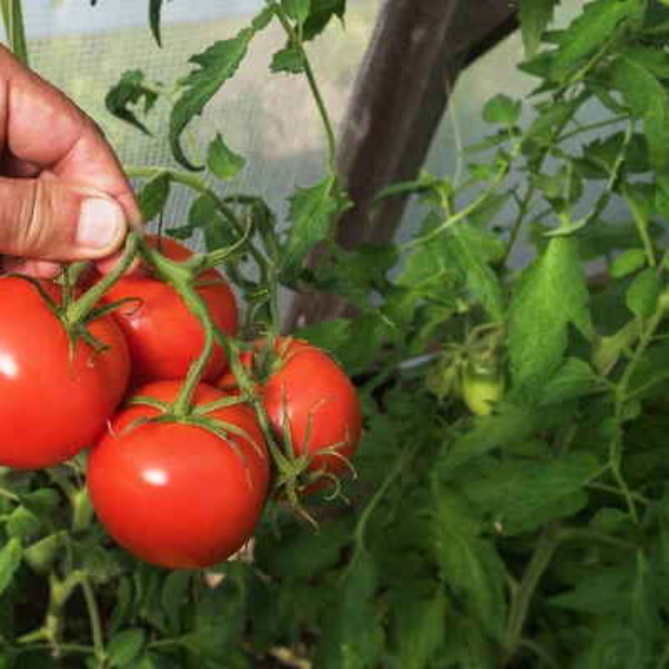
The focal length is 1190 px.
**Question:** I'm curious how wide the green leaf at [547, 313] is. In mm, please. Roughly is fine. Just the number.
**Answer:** 37

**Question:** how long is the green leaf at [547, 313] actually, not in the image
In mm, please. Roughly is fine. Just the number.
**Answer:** 69

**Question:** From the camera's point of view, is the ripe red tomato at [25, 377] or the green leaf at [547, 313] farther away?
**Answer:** green leaf

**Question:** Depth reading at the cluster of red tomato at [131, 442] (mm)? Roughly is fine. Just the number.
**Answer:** 403

